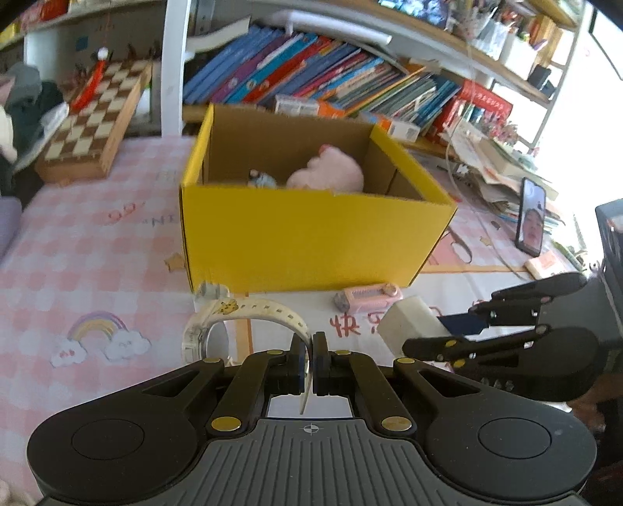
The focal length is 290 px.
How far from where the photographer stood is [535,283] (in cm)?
18.4

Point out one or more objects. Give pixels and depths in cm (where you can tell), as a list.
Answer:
- yellow cardboard box [311, 237]: 23.4 cm
- pink plush toy [331, 173]: 34.4 cm
- white watch [233, 315]
- chessboard case [93, 124]: 32.5 cm
- phone [531, 217]: 47.0 cm

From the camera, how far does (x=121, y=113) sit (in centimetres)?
34.7

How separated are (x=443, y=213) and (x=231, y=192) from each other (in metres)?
0.184

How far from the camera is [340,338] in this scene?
261mm

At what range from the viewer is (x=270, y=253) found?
238 mm

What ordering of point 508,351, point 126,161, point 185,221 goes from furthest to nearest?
point 126,161 > point 185,221 > point 508,351

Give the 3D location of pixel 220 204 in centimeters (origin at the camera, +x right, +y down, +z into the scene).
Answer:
(-6.4, -4.4, 19.2)

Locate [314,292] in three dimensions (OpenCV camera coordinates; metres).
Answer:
(0.002, 0.024, 0.290)

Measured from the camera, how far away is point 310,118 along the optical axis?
0.353 metres

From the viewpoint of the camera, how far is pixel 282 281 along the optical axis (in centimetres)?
26.9

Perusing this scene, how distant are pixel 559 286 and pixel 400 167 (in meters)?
0.227

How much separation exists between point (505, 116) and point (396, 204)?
2.499 feet

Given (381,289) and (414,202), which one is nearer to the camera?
(414,202)

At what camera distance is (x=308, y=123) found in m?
0.357

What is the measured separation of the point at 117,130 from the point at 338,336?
1.470 ft

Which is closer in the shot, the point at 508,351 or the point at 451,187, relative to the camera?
the point at 508,351

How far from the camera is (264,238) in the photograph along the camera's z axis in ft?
0.737
